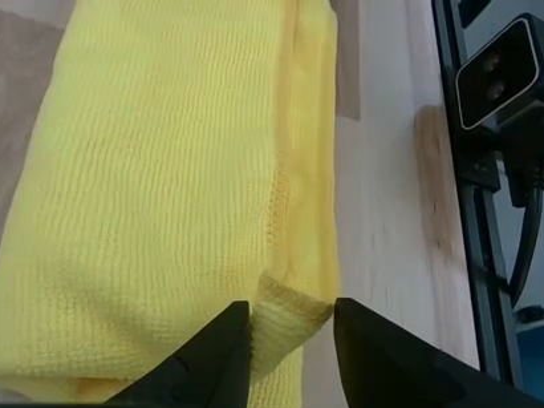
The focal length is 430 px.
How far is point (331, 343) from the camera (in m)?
0.160
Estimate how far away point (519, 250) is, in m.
0.198
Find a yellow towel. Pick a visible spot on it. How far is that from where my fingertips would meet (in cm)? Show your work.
Where the fingertips would meet: at (290, 318), depth ≈ 11.0 cm
Yellow towel: at (171, 221), depth ≈ 12.5 cm
Ahead = object depth - fingertip depth = 12.5 - 11.0 = 1.5 cm
Right of the fingertips ≈ -3.3 cm
Down from the fingertips ≈ -2.5 cm
Straight-line distance = sqrt(ahead^2 + right^2 + down^2) = sqrt(1.5^2 + (-3.3)^2 + (-2.5)^2) = 4.4 cm
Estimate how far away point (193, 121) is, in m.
0.144
